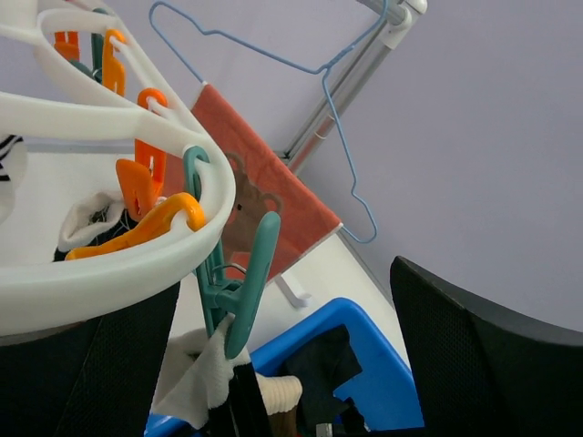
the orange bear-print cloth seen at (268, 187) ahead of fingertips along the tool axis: 10.6 inches
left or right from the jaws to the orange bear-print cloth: left
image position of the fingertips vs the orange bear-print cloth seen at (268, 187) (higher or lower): lower
